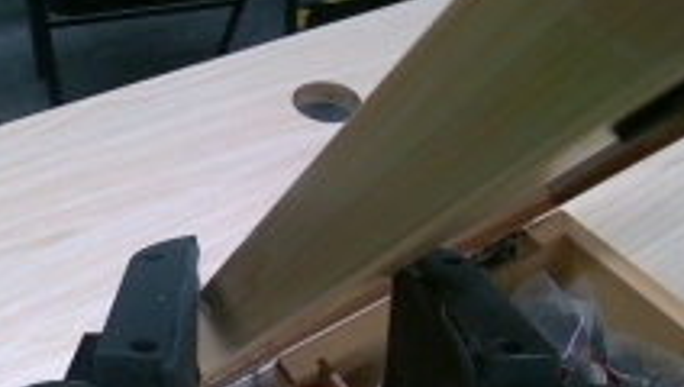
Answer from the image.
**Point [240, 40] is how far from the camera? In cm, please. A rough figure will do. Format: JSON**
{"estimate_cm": 167}

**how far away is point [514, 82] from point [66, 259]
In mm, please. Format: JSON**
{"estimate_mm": 356}

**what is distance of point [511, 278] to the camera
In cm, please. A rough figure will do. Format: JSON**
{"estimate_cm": 32}

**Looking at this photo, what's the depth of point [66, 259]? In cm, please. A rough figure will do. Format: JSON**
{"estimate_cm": 37}

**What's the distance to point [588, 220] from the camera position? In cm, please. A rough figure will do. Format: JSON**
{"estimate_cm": 46}

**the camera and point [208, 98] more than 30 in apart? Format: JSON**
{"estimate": false}

